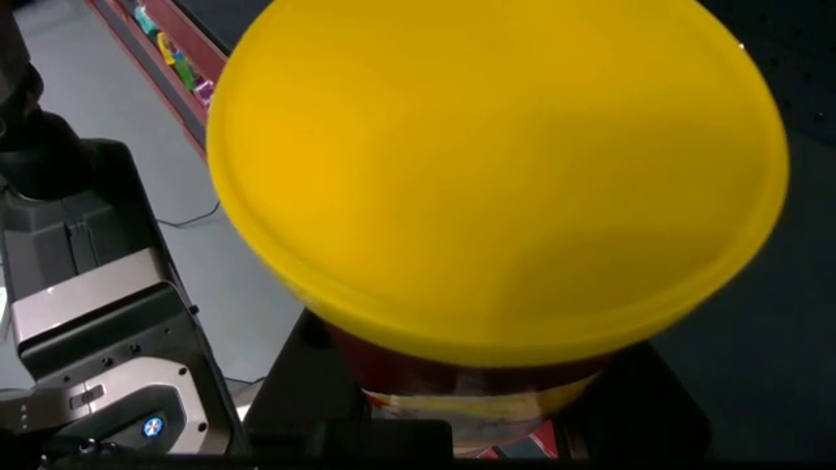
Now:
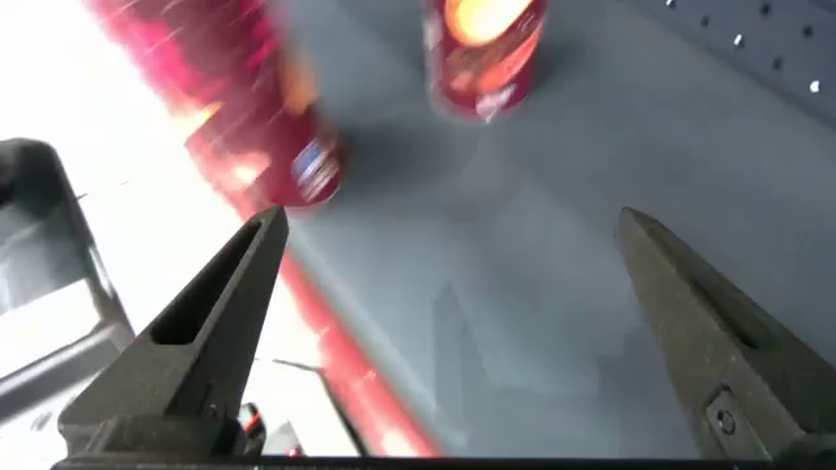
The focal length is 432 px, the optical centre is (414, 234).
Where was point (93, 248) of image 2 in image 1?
[155, 226]
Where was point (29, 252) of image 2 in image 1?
[101, 228]
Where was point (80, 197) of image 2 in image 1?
[145, 186]
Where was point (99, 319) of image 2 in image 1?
[160, 281]
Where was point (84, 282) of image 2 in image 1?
[147, 252]
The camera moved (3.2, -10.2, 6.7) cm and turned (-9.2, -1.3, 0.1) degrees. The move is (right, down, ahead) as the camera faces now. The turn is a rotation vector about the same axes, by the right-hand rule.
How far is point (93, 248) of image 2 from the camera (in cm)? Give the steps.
In image 1: (155, 226)
Lens distortion: small
Corrected for the turn = (155, 226) rotated by (9.2, 1.3, -0.1) degrees = (164, 157)
Shift in y = 157 − 248 = -91 px
Pixels from centre = 157 − 234 = -77 px
Depth = (focal length × move down − pixels from centre × move ahead) / shift = (432 × (-10.2) − (-77) × 6.7) / (-91) = (-4406.4 − (-515.9)) / (-91) = -3890.5 / (-91) = 42.8 cm
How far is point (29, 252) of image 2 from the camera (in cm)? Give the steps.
In image 1: (101, 228)
Lens distortion: small
Corrected for the turn = (101, 228) rotated by (9.2, 1.3, -0.1) degrees = (111, 159)
Shift in y = 159 − 252 = -93 px
Pixels from centre = 159 − 234 = -75 px
Depth = (focal length × move down − pixels from centre × move ahead) / shift = (432 × (-10.2) − (-75) × 6.7) / (-93) = (-4406.4 − (-502.5)) / (-93) = -3903.9 / (-93) = 42.0 cm
